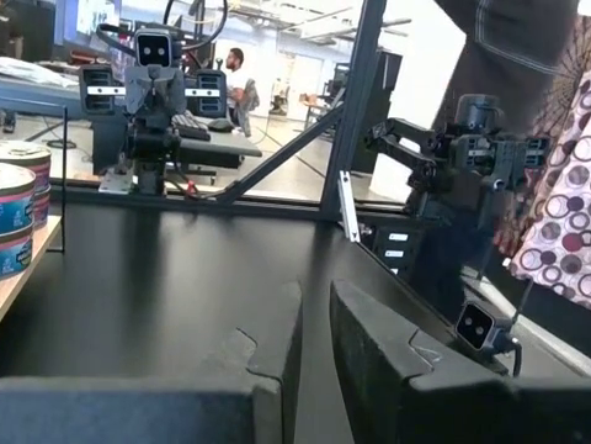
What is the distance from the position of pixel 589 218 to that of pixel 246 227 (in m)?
2.681

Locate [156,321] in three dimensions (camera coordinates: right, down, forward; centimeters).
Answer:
(-14.7, 10.5, 41.6)

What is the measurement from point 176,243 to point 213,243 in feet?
0.191

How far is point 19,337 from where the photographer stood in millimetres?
351

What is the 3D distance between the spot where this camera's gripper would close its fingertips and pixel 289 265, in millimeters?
501

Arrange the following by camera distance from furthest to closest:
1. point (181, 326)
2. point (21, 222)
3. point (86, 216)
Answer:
1. point (86, 216)
2. point (181, 326)
3. point (21, 222)

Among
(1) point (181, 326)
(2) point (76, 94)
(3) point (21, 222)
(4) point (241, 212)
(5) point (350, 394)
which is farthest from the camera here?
(2) point (76, 94)

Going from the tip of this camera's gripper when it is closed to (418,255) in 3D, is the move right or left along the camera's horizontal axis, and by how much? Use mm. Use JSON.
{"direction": "right", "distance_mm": 323}

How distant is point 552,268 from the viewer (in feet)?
9.078

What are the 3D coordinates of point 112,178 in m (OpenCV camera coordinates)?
(-0.363, -0.087, 0.776)

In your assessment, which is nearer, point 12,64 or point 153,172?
point 153,172

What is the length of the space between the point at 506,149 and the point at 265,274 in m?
0.504

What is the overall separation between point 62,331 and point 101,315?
0.044 meters

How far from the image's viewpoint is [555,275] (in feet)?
8.964

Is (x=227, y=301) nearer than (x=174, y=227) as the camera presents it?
Yes

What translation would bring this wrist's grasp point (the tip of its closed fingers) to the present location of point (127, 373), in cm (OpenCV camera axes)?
(-15.0, 10.9, 22.3)

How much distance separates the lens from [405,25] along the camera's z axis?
4.531m

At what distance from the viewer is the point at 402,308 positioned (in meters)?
0.532

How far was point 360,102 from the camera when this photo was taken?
0.791 metres

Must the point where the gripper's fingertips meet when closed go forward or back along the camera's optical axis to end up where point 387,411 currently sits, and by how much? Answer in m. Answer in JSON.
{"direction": "back", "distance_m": 0.043}

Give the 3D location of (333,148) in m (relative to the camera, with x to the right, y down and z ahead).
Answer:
(0.076, -0.150, 0.823)

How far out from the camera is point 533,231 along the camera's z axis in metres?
2.891

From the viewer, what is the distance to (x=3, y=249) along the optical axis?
1.028 feet

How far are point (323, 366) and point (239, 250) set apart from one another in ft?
0.929

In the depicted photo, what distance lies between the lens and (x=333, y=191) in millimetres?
853

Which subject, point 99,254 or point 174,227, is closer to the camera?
point 99,254

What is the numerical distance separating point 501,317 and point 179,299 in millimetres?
369
